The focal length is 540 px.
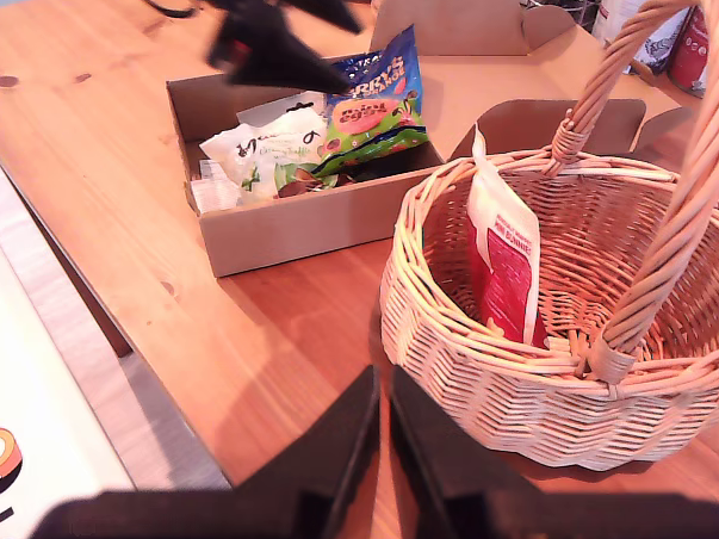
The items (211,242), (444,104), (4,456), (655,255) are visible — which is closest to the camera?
(655,255)

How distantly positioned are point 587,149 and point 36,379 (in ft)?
1.538

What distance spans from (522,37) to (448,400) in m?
0.455

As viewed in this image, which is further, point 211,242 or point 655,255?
point 211,242

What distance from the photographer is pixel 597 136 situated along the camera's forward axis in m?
0.468

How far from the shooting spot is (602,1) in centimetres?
64.1

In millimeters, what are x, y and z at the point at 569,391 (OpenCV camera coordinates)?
(97, 56, 246)

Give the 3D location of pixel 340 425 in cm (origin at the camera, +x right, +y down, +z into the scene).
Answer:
(-0.3, 2.8, 9.8)

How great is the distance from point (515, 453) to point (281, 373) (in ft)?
0.543

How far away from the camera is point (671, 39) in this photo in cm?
62.0

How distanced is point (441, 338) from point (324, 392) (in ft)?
0.444

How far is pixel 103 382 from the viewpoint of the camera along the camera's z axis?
127.9 cm

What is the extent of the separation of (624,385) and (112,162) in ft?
1.632

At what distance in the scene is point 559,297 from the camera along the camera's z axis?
42.1 cm

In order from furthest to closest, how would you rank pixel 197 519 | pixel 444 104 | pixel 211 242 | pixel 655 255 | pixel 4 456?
1. pixel 444 104
2. pixel 211 242
3. pixel 4 456
4. pixel 655 255
5. pixel 197 519

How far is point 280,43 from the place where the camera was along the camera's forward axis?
1.130ft

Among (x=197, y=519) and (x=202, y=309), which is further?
(x=202, y=309)

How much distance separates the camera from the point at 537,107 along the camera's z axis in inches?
16.23

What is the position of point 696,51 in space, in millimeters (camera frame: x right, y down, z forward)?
(382, -247, 602)

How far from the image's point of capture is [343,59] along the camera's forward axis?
1.756ft

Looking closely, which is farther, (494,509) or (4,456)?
(4,456)

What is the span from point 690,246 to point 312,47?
60.8 centimetres

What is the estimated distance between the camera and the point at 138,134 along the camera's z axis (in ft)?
1.880
